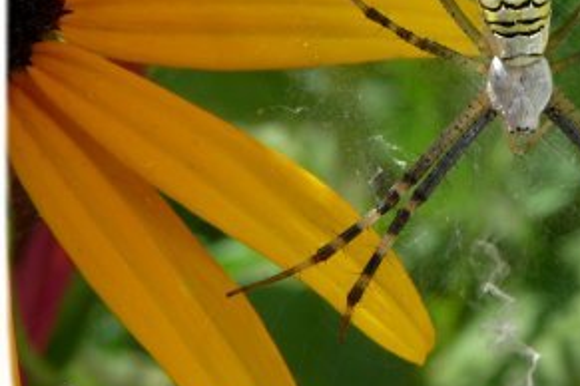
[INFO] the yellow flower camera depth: 14.8cm
